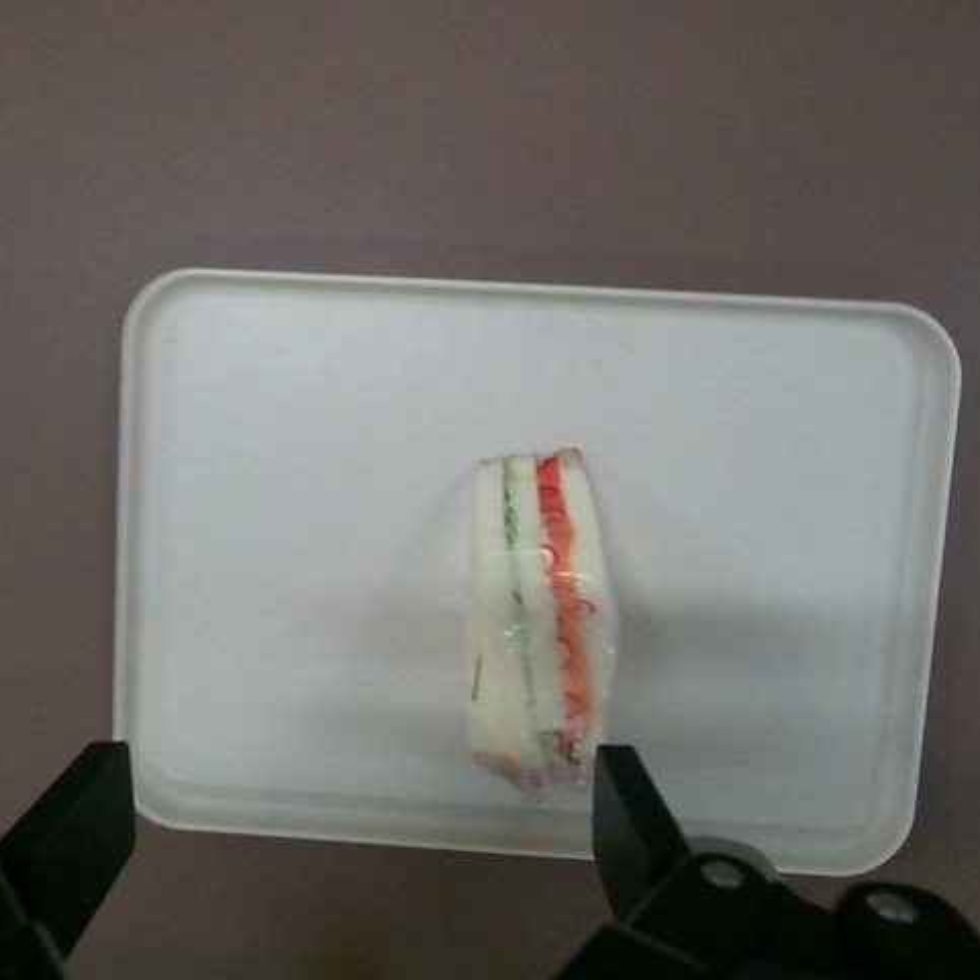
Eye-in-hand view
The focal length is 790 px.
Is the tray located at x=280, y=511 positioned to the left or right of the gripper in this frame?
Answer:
Left.
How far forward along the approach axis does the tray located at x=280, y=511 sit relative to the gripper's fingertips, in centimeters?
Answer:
Approx. 21.3 centimeters.
